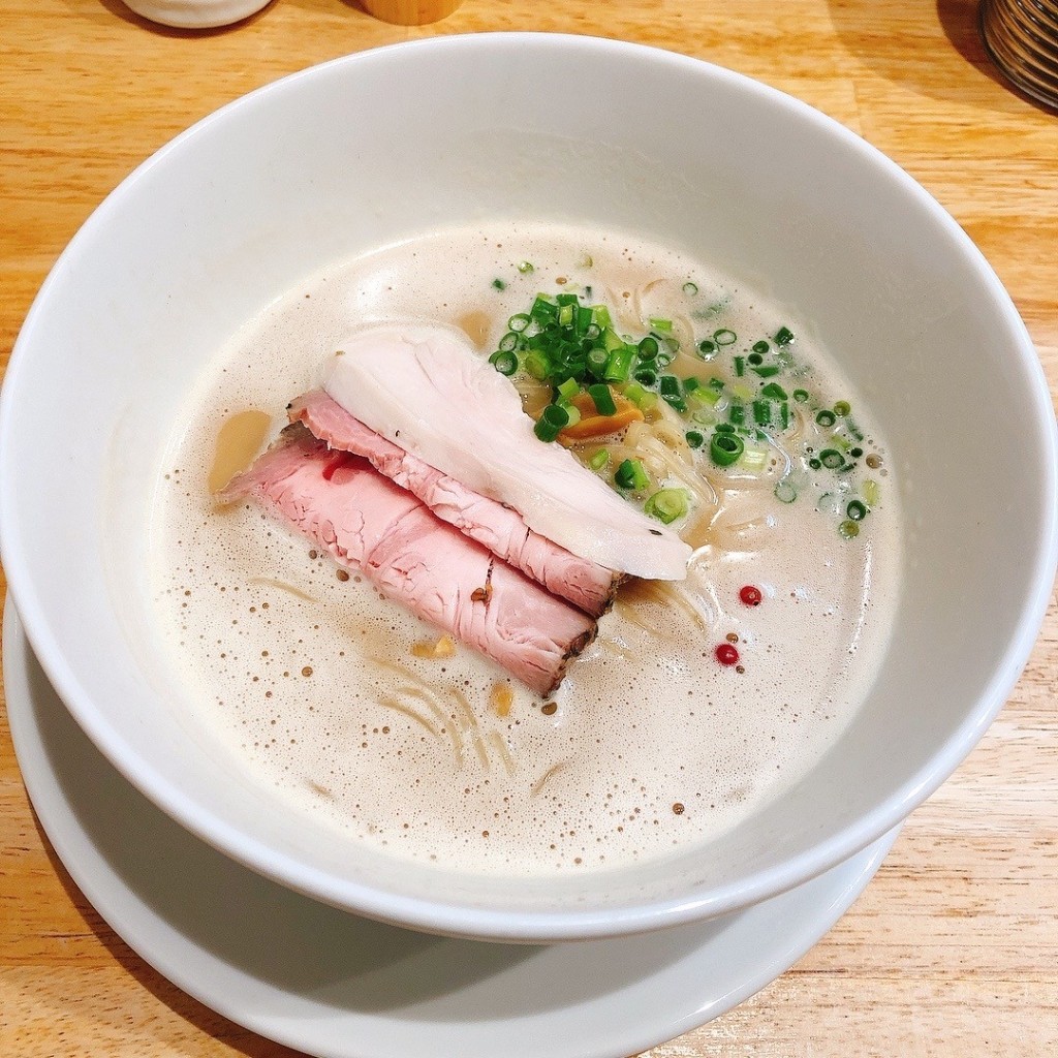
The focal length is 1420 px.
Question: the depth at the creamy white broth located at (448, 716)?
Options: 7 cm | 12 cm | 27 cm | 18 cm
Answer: 27 cm

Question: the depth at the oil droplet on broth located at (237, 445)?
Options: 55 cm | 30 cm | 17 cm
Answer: 30 cm

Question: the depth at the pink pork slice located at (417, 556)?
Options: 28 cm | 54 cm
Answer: 28 cm

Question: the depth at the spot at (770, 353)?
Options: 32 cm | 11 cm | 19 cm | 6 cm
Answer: 32 cm

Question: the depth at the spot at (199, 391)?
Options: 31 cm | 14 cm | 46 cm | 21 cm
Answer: 31 cm

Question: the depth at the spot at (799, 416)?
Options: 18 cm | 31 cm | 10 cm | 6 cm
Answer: 31 cm

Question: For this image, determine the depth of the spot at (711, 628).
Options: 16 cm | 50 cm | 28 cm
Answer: 28 cm

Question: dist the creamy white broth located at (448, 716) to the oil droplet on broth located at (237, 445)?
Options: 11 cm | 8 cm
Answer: 8 cm

